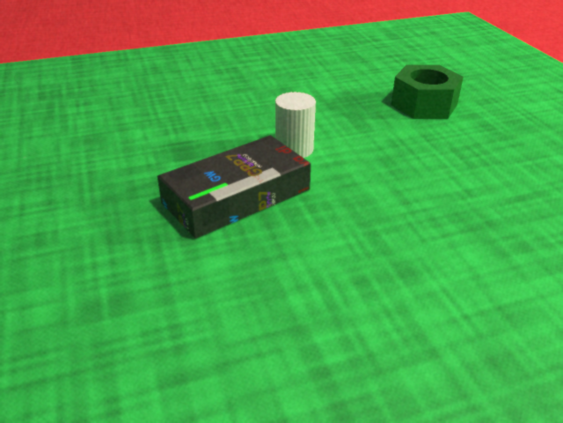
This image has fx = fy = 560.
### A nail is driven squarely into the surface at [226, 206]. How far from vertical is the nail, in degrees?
90°

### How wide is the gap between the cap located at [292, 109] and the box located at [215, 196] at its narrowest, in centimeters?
0.9cm

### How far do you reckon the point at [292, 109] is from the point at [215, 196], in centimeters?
7.3cm

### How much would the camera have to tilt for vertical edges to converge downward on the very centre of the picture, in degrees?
53°

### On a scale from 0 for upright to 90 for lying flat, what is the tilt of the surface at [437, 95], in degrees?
0°

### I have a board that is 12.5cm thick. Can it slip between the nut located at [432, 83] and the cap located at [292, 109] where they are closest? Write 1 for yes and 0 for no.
0

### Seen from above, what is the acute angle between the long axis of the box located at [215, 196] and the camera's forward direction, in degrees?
53°

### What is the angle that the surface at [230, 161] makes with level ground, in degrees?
0°

